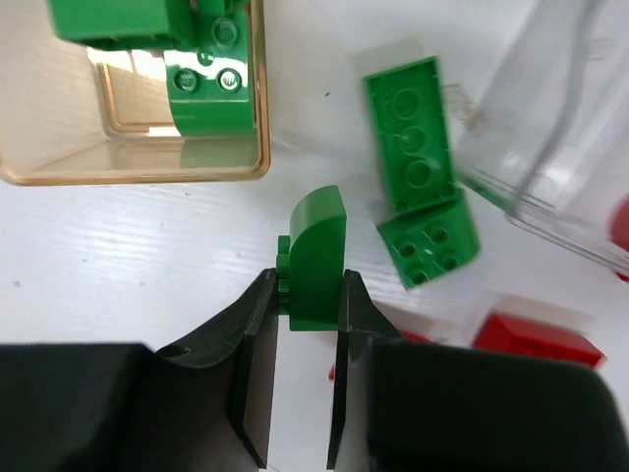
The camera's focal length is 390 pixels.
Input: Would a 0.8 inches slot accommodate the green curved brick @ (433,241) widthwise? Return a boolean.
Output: false
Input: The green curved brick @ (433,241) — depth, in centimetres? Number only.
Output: 18.3
